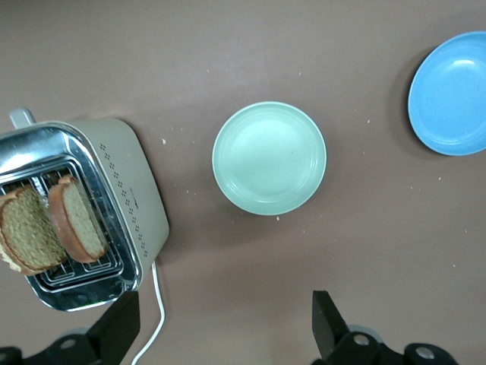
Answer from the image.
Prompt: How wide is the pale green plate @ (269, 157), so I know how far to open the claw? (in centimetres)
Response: 20.2 centimetres

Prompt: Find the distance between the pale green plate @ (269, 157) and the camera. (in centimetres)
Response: 53.1 centimetres

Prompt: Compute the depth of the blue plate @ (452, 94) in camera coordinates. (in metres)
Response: 0.501 metres

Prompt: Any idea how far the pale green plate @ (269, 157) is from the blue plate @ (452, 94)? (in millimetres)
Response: 330 millimetres

